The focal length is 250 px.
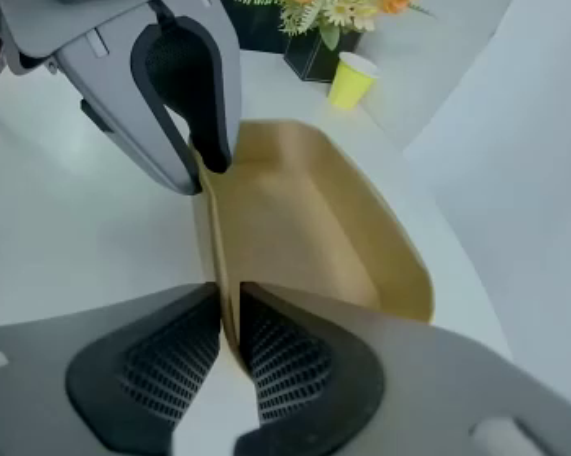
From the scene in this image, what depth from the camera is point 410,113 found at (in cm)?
34.4

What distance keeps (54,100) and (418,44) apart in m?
0.513

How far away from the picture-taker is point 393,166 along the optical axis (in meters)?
0.361

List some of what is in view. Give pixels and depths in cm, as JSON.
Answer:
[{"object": "container", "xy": [317, 219], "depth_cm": 18.4}]

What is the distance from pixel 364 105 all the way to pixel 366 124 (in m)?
0.052

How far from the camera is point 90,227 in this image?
0.166 metres

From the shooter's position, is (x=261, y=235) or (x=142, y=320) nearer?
(x=142, y=320)

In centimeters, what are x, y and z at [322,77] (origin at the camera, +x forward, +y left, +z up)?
(39.8, -7.8, 26.8)

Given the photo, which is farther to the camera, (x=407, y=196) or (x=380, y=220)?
(x=407, y=196)

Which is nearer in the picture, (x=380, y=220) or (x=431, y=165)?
(x=380, y=220)

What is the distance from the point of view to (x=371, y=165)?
34.2 cm

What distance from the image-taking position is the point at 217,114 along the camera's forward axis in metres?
0.126

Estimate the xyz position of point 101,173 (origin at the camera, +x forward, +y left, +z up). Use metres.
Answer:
(0.186, 0.171, 0.044)

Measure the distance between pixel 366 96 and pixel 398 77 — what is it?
0.074 m

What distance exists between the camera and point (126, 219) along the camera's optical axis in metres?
0.183

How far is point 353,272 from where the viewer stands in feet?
0.569

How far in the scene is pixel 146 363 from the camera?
0.198ft

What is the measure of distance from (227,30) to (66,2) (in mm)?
89
